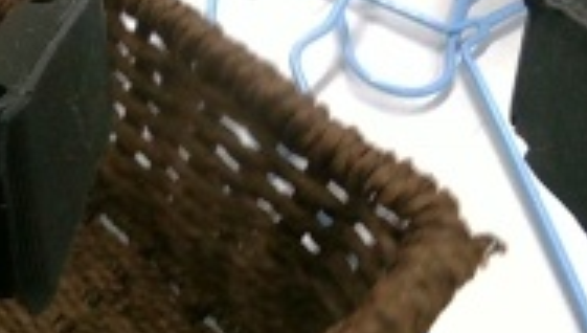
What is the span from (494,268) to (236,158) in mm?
133

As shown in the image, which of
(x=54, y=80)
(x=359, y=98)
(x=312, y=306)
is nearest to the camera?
(x=54, y=80)

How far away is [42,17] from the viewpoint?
3.67 inches

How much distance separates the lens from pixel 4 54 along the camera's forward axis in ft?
0.276

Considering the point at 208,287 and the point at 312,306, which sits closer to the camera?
the point at 312,306

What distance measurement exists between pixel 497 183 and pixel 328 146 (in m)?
0.162

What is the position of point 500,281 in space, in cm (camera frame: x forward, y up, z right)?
(24.8, -4.0, 7.3)

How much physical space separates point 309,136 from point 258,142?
1.9 centimetres

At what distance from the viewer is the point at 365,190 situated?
0.125 meters

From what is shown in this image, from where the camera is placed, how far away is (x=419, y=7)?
0.323 m

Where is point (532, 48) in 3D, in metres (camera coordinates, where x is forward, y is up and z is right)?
(0.108, 0.019, 0.038)

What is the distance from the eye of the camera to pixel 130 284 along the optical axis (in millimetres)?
227

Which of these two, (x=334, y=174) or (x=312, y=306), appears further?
(x=312, y=306)

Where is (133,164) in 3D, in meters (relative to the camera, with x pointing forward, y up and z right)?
(0.192, 0.001, -0.045)

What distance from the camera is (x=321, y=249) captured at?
150mm

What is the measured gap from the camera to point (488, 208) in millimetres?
264

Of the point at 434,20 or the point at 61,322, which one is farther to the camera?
the point at 434,20

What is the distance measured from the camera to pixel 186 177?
0.174 meters

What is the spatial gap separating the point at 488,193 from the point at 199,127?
0.482ft

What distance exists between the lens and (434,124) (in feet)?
0.933

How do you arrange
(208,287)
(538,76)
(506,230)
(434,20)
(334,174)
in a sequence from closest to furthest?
1. (538,76)
2. (334,174)
3. (208,287)
4. (506,230)
5. (434,20)

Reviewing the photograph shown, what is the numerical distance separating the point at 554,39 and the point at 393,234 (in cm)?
4.4
